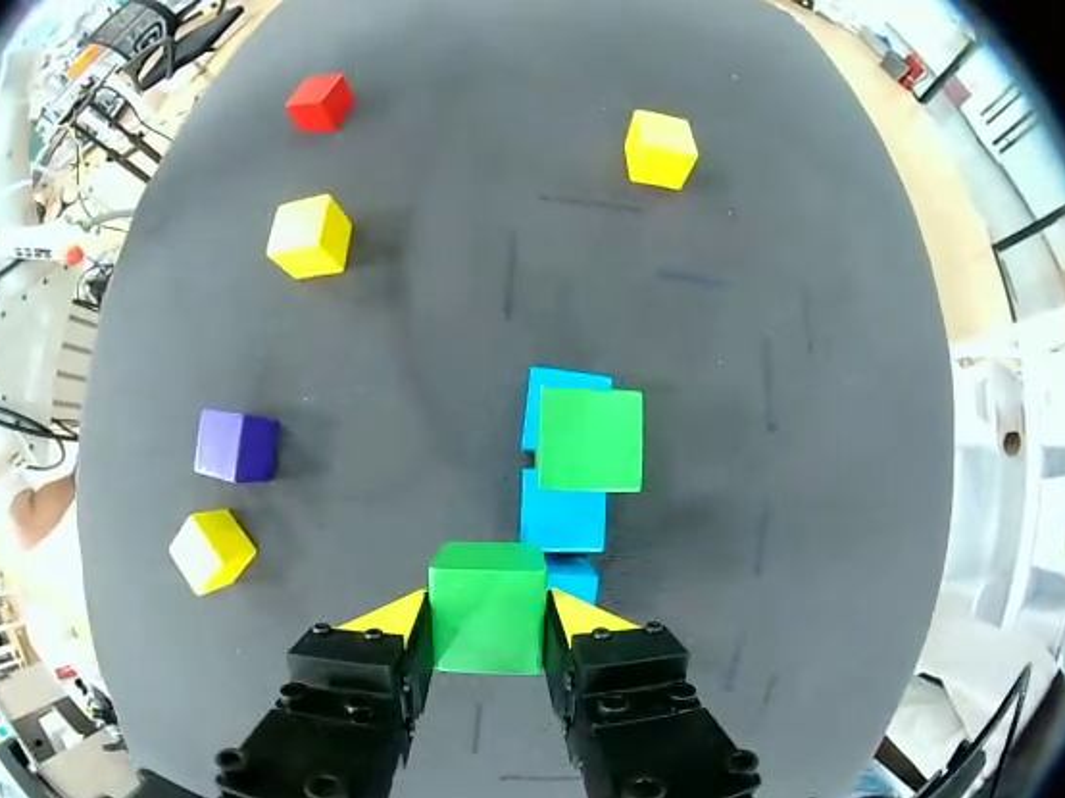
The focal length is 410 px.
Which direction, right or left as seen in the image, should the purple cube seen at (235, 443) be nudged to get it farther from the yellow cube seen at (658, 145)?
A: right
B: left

B

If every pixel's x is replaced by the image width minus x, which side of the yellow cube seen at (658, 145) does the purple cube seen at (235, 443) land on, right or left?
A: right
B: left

A

